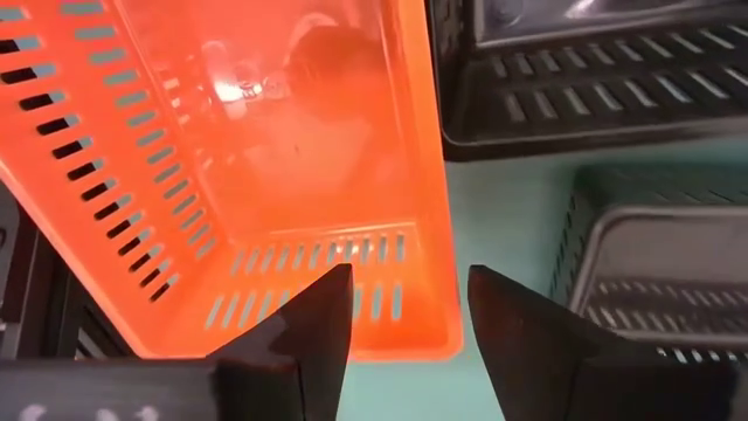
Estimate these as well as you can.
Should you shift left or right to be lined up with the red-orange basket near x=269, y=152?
Left
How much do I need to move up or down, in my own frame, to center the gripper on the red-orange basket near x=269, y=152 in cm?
Up by 2.7 cm
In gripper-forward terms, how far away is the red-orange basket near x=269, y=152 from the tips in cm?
5.2 cm
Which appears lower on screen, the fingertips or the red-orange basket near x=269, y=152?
The fingertips
